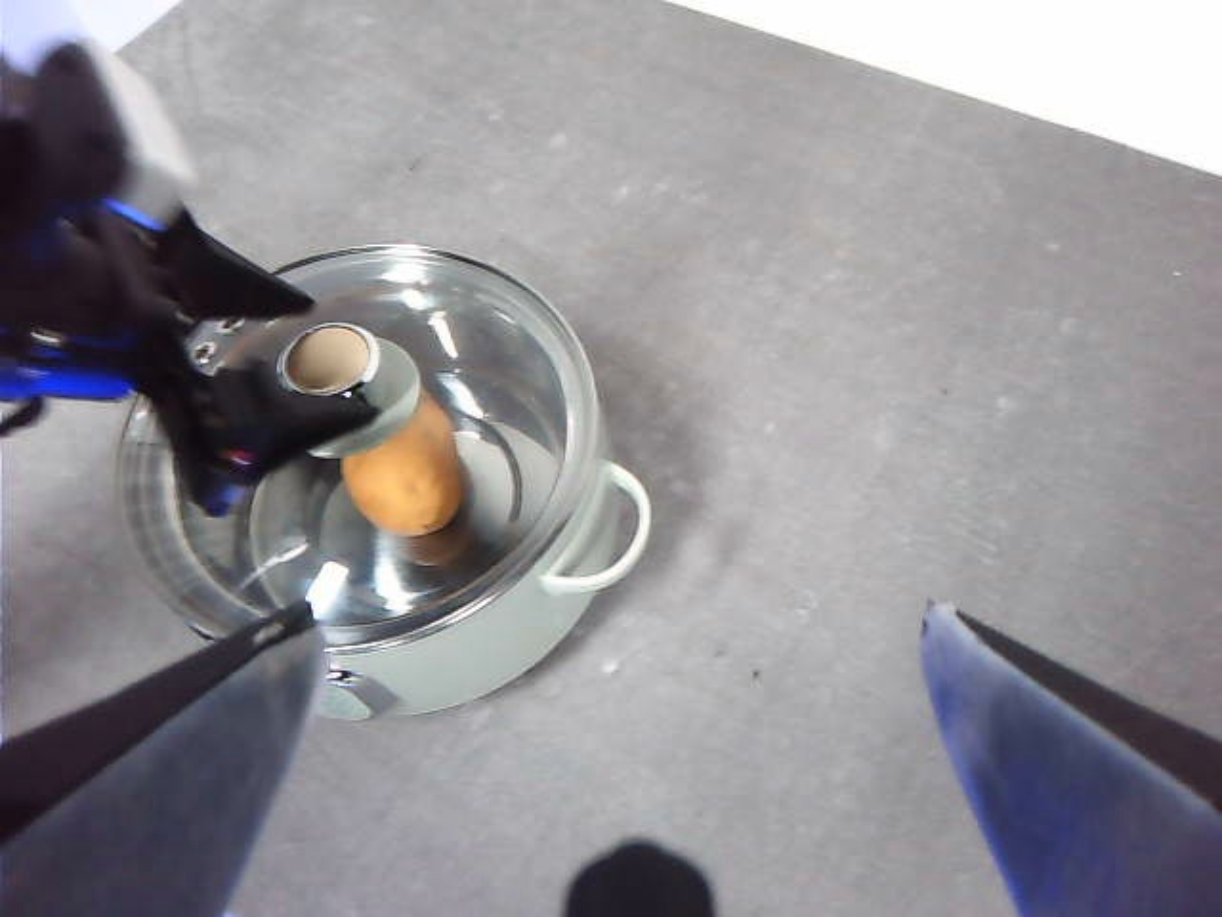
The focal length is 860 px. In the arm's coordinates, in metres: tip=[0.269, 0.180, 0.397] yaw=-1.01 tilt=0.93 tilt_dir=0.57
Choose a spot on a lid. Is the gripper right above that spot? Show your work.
Lid: pixel (478, 365)
Going straight down, the gripper lands at: (625, 884)
Offset right in the image ~ -0.090 m
Offset up in the image ~ 0.270 m
Image right, in the arm's axes = (cos(yaw), sin(yaw)) = (cos(-1.01), sin(-1.01)) = (0.532, -0.847)
Image up, in the arm's axes = (-sin(yaw), cos(yaw)) = (0.847, 0.532)
Move = offset right * image right + offset up * image up = -0.090 * (0.532, -0.847) + 0.270 * (0.847, 0.532) = (0.181, 0.220) m
Goal = tip + move = (0.269, 0.180) + (0.181, 0.220) = (0.450, 0.400) m
Length of the move = sqrt(0.181**2 + 0.220**2) = 0.285 m
Lined up (within 0.02 m)? 0.285 >= 0.02, so no
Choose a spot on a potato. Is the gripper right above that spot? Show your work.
Potato: pixel (403, 478)
Going straight down, the gripper lands at: (625, 884)
Offset right in the image ~ -0.120 m
Offset up in the image ~ 0.185 m
Image right, in the arm's axes = (cos(yaw), sin(yaw)) = (cos(-1.01), sin(-1.01)) = (0.532, -0.847)
Image up, in the arm's axes = (-sin(yaw), cos(yaw)) = (0.847, 0.532)
Move = offset right * image right + offset up * image up = -0.120 * (0.532, -0.847) + 0.185 * (0.847, 0.532) = (0.093, 0.200) m
Goal = tip + move = (0.269, 0.180) + (0.093, 0.200) = (0.362, 0.380) m
Length of the move = sqrt(0.093**2 + 0.200**2) = 0.221 m
Lined up (within 0.02 m)? 0.221 >= 0.02, so no
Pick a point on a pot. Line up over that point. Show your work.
Pot: pixel (573, 554)
Going straight down, the gripper lands at: (625, 884)
Offset right in the image ~ -0.026 m
Offset up in the image ~ 0.133 m
Image right, in the arm's axes = (cos(yaw), sin(yaw)) = (cos(-1.01), sin(-1.01)) = (0.532, -0.847)
Image up, in the arm's axes = (-sin(yaw), cos(yaw)) = (0.847, 0.532)
Move = offset right * image right + offset up * image up = -0.026 * (0.532, -0.847) + 0.133 * (0.847, 0.532) = (0.099, 0.093) m
Goal = tip + move = (0.269, 0.180) + (0.099, 0.093) = (0.368, 0.273) m
Length of the move = sqrt(0.099**2 + 0.093**2) = 0.136 m
Already lined up (within 0.02 m)? 0.136 >= 0.02, so no
